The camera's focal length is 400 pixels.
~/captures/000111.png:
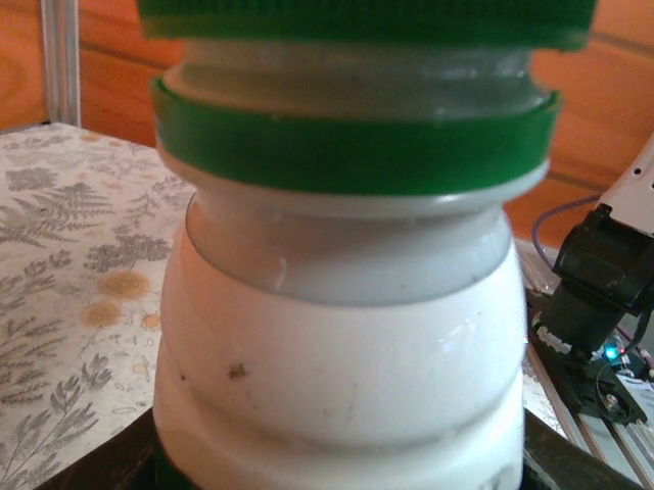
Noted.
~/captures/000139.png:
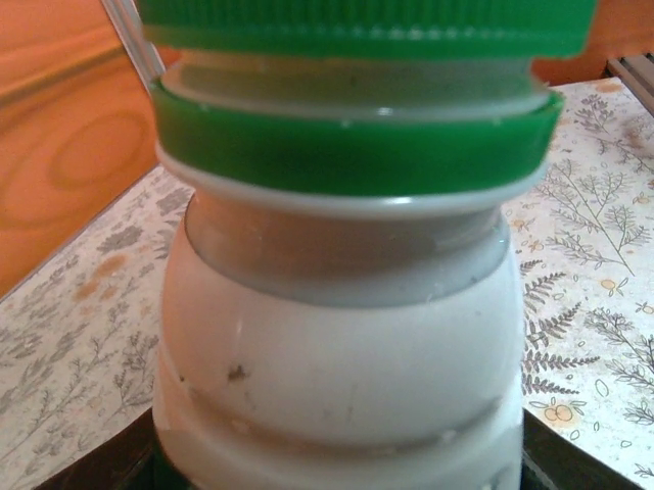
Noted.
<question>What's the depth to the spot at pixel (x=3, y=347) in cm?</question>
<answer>The camera is 39.1 centimeters from the spot at pixel (x=3, y=347).</answer>
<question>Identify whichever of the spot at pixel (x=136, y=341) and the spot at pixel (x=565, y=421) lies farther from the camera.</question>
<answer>The spot at pixel (x=136, y=341), by depth.</answer>
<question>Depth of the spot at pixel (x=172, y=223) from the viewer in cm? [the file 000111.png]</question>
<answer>I'd say 45.6 centimeters.</answer>
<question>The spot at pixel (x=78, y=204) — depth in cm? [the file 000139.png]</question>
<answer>It's about 61.7 centimeters away.</answer>
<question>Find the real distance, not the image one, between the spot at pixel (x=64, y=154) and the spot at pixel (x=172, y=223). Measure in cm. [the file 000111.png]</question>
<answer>approx 22.9 centimeters</answer>
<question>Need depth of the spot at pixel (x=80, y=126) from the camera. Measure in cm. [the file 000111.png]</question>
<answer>Approximately 70.7 centimeters.</answer>
